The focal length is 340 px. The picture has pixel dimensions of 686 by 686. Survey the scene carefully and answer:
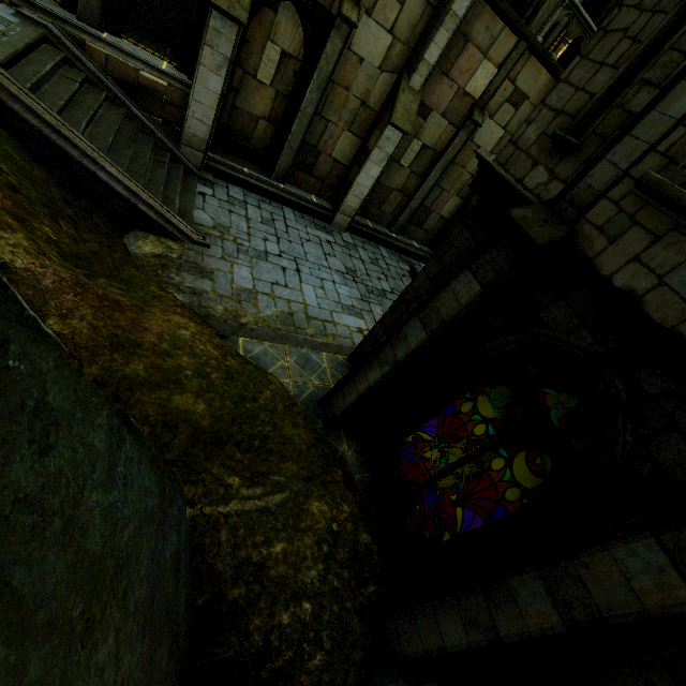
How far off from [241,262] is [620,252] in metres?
8.61

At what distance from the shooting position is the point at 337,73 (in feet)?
37.6

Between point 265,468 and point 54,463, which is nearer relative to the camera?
point 54,463

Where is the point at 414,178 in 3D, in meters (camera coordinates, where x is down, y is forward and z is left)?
(-7.18, 14.97, -3.11)

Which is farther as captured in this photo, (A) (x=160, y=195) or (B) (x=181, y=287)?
(A) (x=160, y=195)

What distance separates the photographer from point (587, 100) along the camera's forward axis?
466 centimetres

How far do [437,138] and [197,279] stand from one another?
1137 cm

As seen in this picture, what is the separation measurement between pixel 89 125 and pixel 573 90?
10129mm

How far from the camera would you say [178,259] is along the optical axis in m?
8.58

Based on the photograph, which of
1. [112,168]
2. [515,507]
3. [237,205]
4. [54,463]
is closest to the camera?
[54,463]

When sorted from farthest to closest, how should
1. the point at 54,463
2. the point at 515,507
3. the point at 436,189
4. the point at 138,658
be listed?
the point at 436,189
the point at 515,507
the point at 138,658
the point at 54,463

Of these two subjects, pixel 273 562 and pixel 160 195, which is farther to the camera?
pixel 160 195

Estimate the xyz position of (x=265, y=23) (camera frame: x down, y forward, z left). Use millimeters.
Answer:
(-9459, 10141, 2297)

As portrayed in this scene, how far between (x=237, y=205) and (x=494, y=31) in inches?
413

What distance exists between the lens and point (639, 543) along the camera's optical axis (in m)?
2.95

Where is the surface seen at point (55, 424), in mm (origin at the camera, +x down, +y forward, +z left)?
(363, 1520, 1275)

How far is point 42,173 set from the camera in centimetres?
686

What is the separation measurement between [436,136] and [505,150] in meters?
9.72

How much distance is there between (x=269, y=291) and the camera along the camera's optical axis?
9.66 m

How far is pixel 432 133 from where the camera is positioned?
539 inches

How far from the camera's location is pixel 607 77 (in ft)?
14.7

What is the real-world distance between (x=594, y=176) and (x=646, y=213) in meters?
0.89

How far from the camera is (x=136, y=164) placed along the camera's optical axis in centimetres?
902
